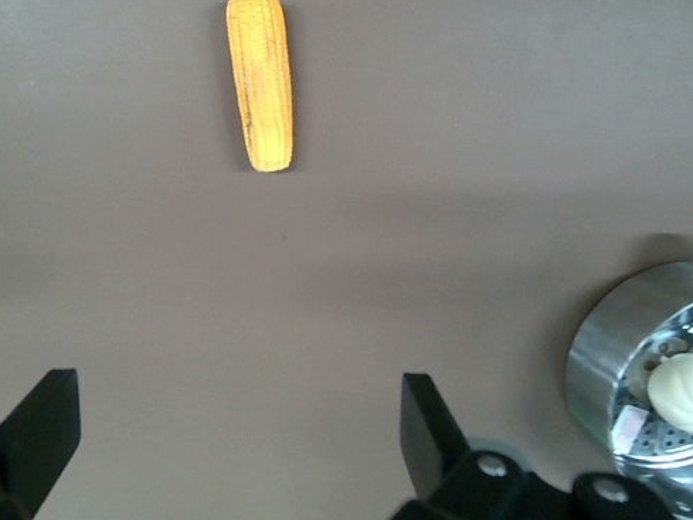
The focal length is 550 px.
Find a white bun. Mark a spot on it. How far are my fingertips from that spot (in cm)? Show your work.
Where the fingertips would meet: pixel (245, 386), depth ≈ 16.4 cm
White bun: pixel (661, 390), depth ≈ 56.3 cm
Ahead = object depth − fingertip depth = 56.3 − 16.4 = 39.9 cm
Right of the fingertips ≈ 40.4 cm
Down from the fingertips ≈ 15.2 cm
Total distance = √(ahead² + right² + down²) = √(39.9² + 40.4² + 15.2²) = 58.8 cm
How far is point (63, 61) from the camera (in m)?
0.50
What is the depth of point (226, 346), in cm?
56.1
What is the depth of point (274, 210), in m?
0.54
